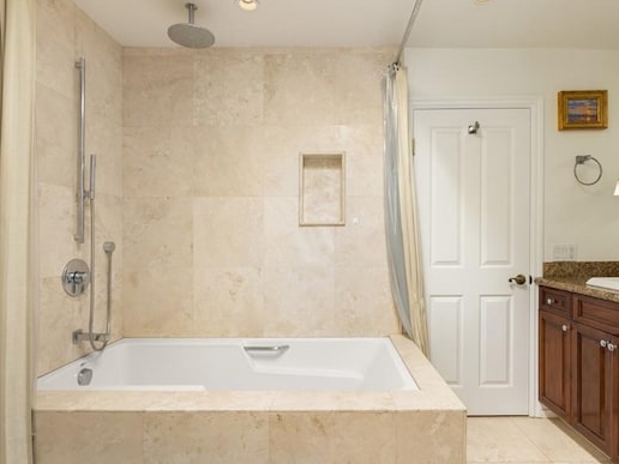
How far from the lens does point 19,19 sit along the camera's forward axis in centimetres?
146

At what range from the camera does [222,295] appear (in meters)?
2.39

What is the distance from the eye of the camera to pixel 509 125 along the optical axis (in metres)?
2.37

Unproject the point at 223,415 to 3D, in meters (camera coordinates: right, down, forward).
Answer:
(-0.31, 0.67, 1.36)

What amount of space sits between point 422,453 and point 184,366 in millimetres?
1532

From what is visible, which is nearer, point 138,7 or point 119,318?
point 138,7

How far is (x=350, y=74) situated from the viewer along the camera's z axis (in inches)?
93.0

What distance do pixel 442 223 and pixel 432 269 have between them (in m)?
0.31

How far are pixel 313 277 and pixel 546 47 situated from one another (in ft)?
6.94

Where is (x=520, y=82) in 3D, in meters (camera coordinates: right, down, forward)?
(1.37, -0.98, 2.36)

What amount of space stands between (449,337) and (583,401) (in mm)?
770

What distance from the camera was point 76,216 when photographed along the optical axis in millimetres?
2030

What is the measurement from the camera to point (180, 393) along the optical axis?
59.4 inches

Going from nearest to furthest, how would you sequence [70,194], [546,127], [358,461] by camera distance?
[358,461]
[70,194]
[546,127]

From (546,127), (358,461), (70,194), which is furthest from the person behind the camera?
(546,127)

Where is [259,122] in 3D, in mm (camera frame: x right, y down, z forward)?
(-307, -687, 2392)

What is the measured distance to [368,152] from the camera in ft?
7.72

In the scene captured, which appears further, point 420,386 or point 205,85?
point 205,85

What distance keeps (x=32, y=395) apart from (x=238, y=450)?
80 centimetres

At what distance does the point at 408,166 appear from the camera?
221cm

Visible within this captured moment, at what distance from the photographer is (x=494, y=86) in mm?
2368

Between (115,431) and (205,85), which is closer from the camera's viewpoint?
(115,431)

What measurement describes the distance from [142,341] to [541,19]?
3011mm
